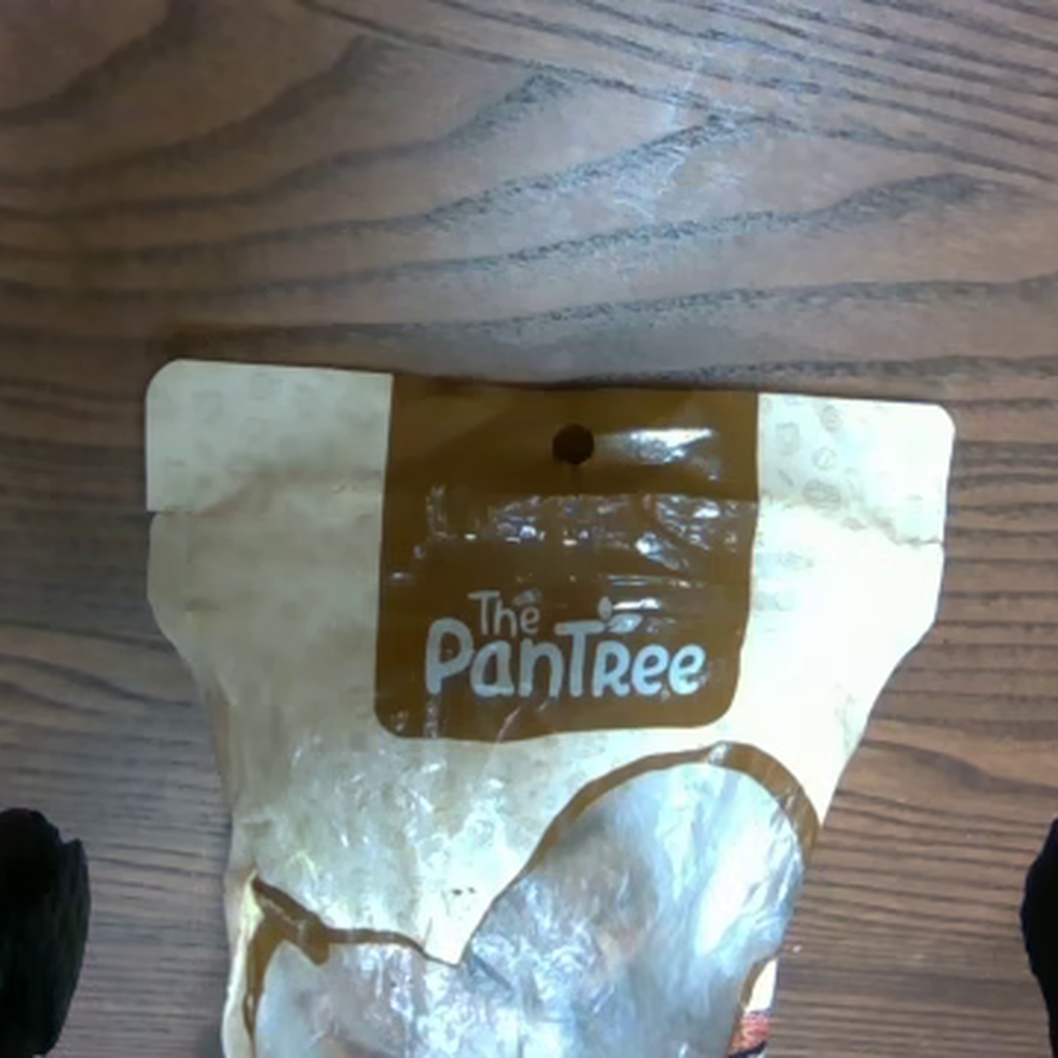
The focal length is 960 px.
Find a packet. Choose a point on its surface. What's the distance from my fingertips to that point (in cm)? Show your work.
Where the fingertips would meet: pixel (515, 868), depth ≈ 9.5 cm
Packet: pixel (542, 606), depth ≈ 17.3 cm
Ahead = object depth - fingertip depth = 17.3 - 9.5 = 7.8 cm
Right of the fingertips ≈ 0.4 cm
Down from the fingertips ≈ -2.0 cm
Total distance = √(ahead² + right² + down²) = √(7.8² + 0.4² + (-2.0)²) = 8.1 cm
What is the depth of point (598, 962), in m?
0.199
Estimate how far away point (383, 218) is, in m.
0.175
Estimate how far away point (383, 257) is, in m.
0.177
